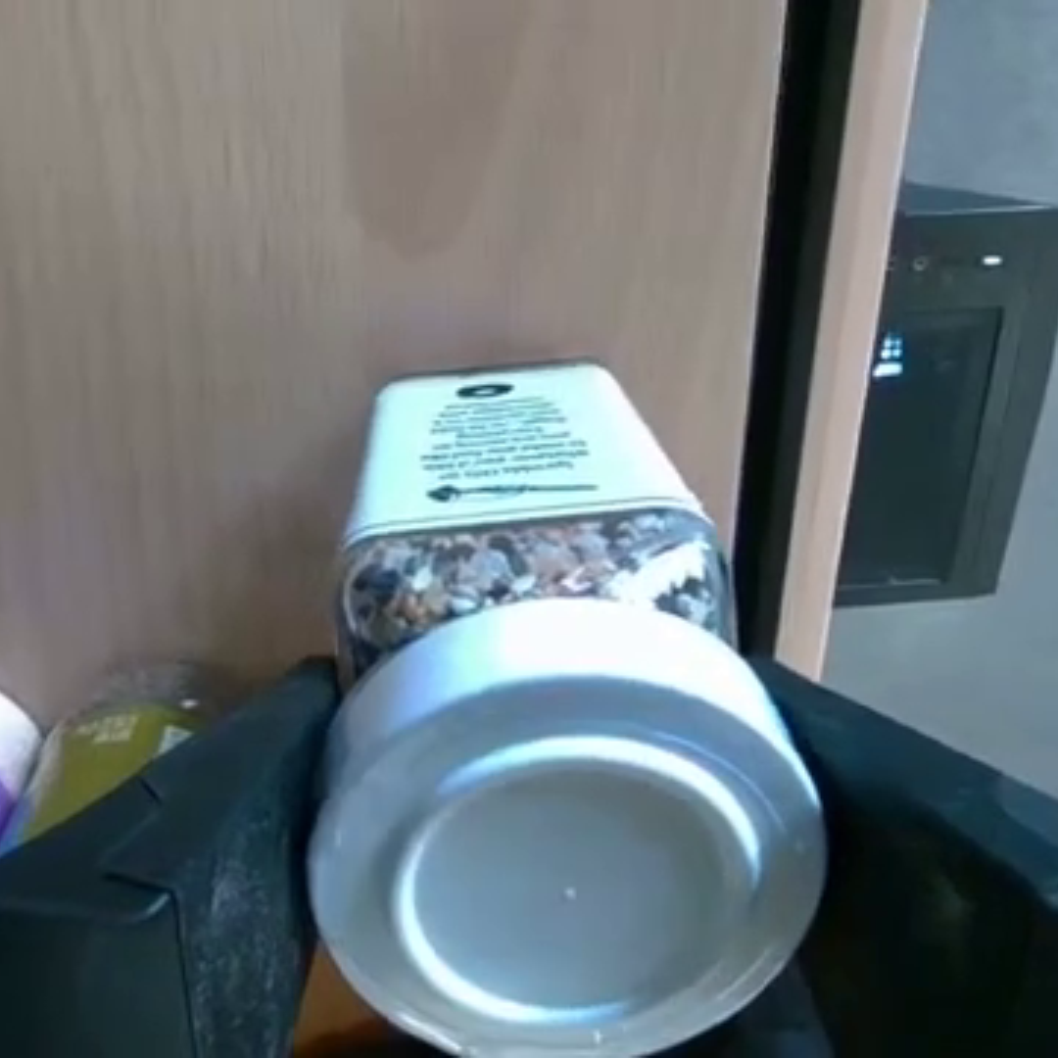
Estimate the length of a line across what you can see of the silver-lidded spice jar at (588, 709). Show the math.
Real size ≈ 3.7 cm
Endpoints: (342, 709), (774, 709)
Size in the image = 774 - 342 = 432 px
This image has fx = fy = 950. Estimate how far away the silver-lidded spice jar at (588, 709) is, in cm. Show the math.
Distance = focal length * real size / size in the image = 950 * 3.7 / 432 = 8.1 cm
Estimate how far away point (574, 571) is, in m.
0.093
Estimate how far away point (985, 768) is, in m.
0.076
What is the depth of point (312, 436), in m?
0.172
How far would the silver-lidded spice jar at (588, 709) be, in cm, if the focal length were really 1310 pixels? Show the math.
Distance = focal length * real size / size in the image = 1310 * 3.7 / 432 = 11.2 cm
